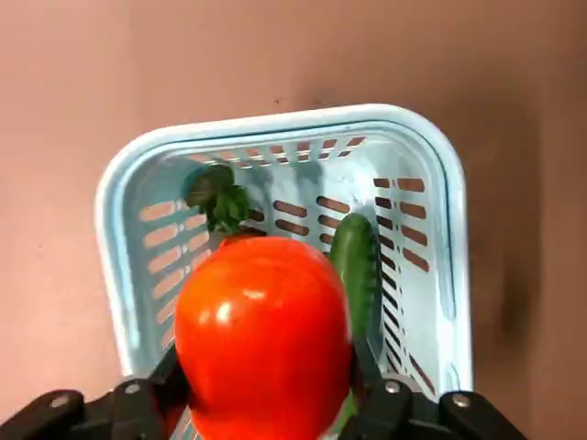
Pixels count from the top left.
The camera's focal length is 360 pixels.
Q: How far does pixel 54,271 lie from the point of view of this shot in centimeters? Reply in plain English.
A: Pixel 54,271 sits 35.2 centimeters from the camera.
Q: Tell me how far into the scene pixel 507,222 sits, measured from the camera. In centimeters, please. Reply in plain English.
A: Pixel 507,222 lies at roughly 33.9 centimeters from the camera.
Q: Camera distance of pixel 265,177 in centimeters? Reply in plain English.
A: Looking through the camera, pixel 265,177 is about 33.5 centimeters away.
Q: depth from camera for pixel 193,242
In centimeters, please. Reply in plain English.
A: The distance between the camera and pixel 193,242 comes out to 29.4 centimeters.
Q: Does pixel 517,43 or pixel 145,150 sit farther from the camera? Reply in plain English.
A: Between pixel 517,43 and pixel 145,150, the one lying at greater depth is pixel 517,43.
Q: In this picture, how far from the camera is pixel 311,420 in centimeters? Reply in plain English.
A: From the viewpoint of this photo, pixel 311,420 is 12.3 centimeters away.
